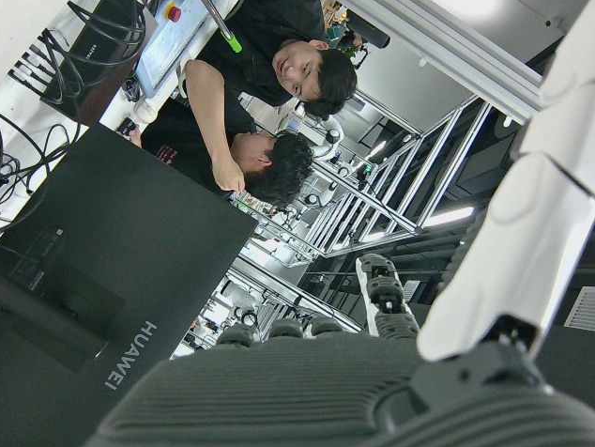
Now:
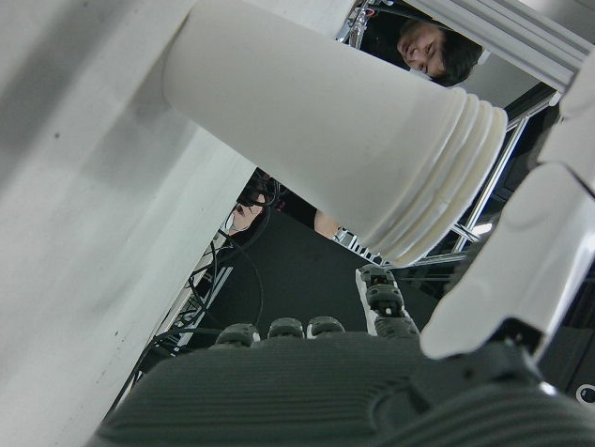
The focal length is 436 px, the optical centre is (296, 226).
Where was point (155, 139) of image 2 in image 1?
out of view
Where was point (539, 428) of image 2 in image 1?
on the gripper
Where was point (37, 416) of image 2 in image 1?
out of view
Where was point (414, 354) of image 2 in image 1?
on the gripper
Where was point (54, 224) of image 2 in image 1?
out of view
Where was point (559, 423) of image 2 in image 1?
on the gripper
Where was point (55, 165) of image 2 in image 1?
out of view
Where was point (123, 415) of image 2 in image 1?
on the gripper
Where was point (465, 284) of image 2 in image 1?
on the gripper
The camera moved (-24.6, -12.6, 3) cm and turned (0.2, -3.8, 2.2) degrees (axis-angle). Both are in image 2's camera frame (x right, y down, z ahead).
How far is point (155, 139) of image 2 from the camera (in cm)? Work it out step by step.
In image 1: out of view, so can't triangulate
Depth by eye ≈ 20.0 cm
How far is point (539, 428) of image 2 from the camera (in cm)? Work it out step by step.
In image 1: it moves with the camera, so can't triangulate
Depth by eye ≈ 6.2 cm
